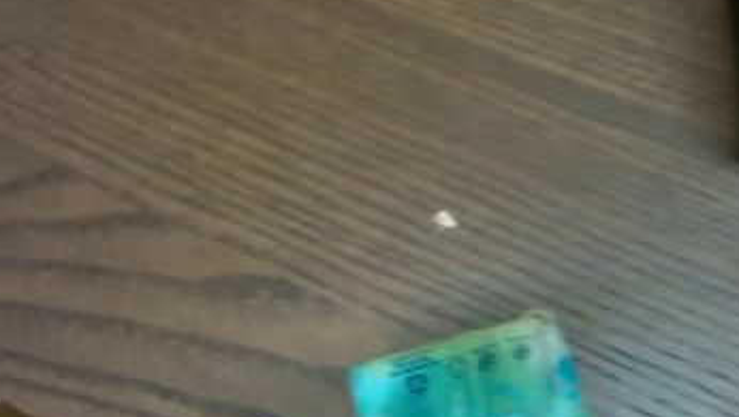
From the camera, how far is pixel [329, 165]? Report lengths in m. About 0.211 metres.
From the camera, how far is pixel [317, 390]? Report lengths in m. About 0.188 metres.
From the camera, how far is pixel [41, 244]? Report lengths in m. About 0.219 metres.
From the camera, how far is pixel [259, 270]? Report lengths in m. About 0.203 metres.
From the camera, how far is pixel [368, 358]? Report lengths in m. About 0.189 metres.
